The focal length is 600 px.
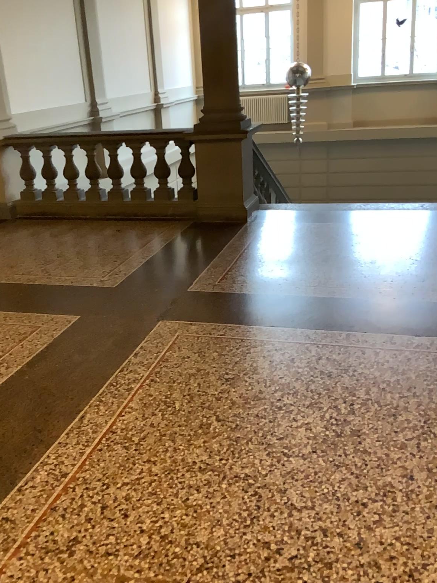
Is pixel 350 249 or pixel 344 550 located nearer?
pixel 344 550

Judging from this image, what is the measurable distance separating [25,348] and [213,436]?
1457 mm

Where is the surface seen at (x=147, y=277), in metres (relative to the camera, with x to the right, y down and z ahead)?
(-0.53, -0.10, 4.53)

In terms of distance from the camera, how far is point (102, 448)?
253cm

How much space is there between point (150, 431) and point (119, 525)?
0.58 meters

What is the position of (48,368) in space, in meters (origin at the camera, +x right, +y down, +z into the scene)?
(-0.92, 0.42, 3.23)

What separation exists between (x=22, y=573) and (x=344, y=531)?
3.45ft

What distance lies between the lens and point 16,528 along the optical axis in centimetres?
210

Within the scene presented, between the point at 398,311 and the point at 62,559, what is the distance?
8.16 ft

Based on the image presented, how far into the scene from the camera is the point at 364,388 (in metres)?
2.89

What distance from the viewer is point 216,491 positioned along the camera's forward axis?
225cm

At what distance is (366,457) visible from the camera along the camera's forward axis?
2.40 meters

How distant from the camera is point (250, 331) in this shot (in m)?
3.56

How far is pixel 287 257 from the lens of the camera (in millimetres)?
4855

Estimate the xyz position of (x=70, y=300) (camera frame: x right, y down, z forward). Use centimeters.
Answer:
(-103, 6, 417)

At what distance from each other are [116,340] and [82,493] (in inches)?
53.4

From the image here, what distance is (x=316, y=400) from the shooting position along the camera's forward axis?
282 cm

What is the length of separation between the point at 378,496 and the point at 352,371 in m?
0.94

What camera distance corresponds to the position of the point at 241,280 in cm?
439
